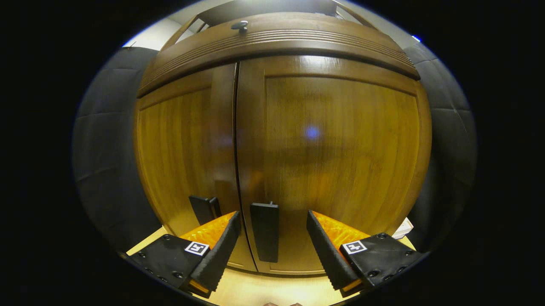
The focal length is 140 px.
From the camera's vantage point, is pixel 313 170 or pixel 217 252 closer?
pixel 217 252

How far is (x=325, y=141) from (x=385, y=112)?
9.0cm

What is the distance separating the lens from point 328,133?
0.433 ft

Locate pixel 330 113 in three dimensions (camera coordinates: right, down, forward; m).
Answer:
(0.058, -0.050, 0.125)

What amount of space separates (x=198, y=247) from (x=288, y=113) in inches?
6.05

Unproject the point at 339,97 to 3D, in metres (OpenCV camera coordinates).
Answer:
(0.069, -0.070, 0.118)

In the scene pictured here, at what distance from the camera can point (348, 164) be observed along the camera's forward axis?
0.453 ft

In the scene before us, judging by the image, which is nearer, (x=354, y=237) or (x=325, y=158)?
(x=354, y=237)

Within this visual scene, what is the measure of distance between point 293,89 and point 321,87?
0.030m

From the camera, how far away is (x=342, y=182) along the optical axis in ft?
0.476

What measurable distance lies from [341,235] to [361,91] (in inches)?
6.44

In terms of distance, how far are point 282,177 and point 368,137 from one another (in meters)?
0.112

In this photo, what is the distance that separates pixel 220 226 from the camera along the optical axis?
0.361ft

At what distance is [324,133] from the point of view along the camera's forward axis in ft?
0.435

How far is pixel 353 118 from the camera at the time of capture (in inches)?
4.82

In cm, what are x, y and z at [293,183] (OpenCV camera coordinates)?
(2.4, 3.6, 15.5)

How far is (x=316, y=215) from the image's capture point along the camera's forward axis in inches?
5.17

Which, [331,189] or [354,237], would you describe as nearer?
[354,237]

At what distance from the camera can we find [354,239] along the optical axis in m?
0.074

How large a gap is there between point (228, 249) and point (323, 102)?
0.604 feet

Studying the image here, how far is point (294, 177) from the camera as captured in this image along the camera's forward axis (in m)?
0.152
